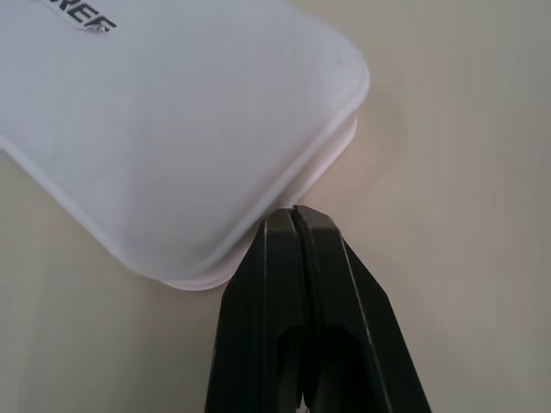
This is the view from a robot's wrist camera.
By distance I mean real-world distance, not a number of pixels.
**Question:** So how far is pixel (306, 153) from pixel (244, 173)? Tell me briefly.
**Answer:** ~1.8 cm

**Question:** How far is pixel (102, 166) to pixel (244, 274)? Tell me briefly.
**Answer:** 5.8 cm

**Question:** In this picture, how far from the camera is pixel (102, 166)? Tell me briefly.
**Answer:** Maybe 9.5 cm.

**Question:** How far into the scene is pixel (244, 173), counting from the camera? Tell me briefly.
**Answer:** Looks like 8.8 cm.

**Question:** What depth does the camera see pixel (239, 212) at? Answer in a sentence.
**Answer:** It's 8.4 cm away.

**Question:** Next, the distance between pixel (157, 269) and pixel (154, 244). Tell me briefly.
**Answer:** Looks like 0.6 cm.

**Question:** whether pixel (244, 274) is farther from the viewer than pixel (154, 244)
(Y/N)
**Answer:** N

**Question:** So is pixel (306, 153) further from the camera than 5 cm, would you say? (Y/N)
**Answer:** Y

